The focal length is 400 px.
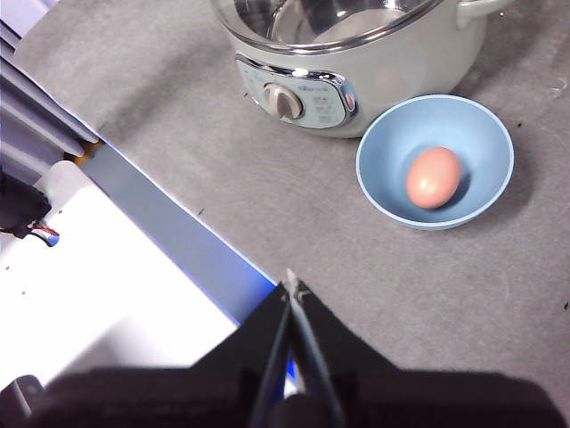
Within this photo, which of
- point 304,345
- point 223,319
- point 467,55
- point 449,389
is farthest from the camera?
point 223,319

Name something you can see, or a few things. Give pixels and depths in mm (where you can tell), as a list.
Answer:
- steamer [374, 80]: 325 mm
- brown egg [434, 176]: 336 mm
- plate [383, 152]: 374 mm
- blue strip [179, 242]

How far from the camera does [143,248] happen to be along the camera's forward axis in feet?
1.496

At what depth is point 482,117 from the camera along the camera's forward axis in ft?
1.100

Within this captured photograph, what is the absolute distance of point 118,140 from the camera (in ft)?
1.738

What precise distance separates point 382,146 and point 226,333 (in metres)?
0.231

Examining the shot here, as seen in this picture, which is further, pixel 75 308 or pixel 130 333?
pixel 75 308

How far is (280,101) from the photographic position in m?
0.348

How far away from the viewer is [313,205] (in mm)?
409

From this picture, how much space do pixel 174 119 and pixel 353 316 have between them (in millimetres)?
334

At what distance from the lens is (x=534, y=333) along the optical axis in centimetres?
30.8

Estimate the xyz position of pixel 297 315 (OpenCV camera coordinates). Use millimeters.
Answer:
(1, 28, 108)

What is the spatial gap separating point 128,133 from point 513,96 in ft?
1.477

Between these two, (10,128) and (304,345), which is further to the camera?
(10,128)

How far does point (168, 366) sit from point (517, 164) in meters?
0.376

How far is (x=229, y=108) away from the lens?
494 millimetres

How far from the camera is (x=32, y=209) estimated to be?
0.501 metres

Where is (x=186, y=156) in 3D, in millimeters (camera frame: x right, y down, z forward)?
(-127, -68, 485)
